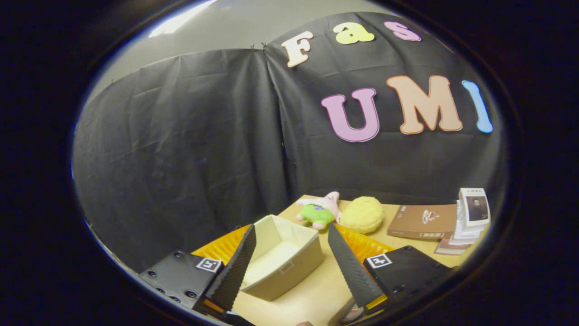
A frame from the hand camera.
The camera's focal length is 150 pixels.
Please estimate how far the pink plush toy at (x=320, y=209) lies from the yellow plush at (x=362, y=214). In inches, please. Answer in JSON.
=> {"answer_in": 6.4}
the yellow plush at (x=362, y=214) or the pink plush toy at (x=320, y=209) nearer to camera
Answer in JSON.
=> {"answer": "yellow plush"}
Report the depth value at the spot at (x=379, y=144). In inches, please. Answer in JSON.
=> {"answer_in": 24.8}
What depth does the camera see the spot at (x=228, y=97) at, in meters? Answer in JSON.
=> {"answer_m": 0.777}
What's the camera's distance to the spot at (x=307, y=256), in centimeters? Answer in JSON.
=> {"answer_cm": 30.1}
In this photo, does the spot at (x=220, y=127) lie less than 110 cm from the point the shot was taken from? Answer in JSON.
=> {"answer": true}
